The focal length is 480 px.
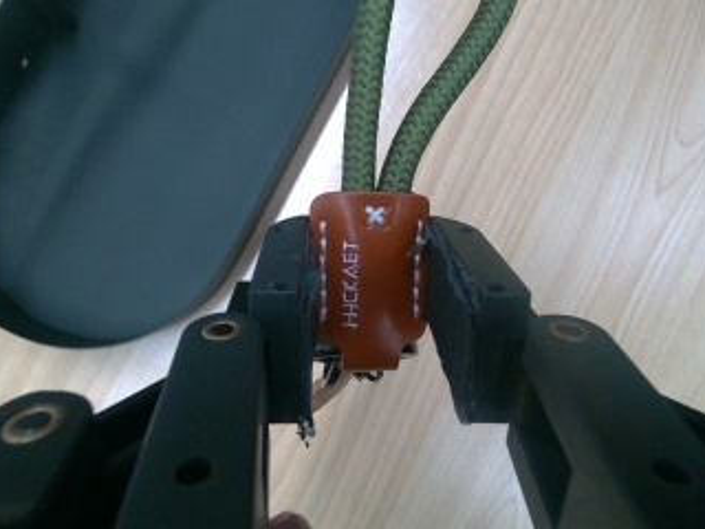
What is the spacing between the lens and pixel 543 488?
0.224 ft

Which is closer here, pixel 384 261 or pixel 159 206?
pixel 384 261

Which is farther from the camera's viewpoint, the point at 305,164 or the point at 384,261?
the point at 305,164

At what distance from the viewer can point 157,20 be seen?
0.253 m

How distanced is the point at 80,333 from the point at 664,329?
0.309 m

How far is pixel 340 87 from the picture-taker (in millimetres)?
256

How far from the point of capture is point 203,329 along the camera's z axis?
0.074 metres

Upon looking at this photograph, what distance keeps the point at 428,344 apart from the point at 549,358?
187 mm

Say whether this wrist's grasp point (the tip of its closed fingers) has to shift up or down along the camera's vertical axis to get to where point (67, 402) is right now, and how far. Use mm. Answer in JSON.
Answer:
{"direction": "down", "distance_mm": 22}

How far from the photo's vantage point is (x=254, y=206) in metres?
0.245

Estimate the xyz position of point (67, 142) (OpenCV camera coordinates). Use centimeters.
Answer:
(-15.2, -6.5, 24.9)

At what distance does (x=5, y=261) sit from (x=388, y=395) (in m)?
0.215

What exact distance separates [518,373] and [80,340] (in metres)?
0.231

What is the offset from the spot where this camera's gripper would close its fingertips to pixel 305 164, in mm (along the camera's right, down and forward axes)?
(-27, -49, 146)

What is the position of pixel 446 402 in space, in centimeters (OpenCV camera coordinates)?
(4.9, 7.2, 25.2)

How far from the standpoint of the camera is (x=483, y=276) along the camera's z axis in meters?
0.080

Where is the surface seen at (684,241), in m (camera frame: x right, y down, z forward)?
(0.177, -0.012, 0.259)

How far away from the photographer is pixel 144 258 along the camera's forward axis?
0.818ft

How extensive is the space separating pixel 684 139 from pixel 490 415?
0.255 meters

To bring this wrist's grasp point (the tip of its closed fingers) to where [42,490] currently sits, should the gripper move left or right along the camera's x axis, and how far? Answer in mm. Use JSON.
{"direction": "left", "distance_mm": 34}

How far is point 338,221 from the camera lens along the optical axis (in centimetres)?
9.2

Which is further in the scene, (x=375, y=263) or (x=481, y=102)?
(x=481, y=102)

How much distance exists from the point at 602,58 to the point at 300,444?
10.32 inches

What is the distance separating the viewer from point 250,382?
0.064 metres

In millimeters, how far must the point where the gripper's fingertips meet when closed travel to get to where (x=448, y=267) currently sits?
26
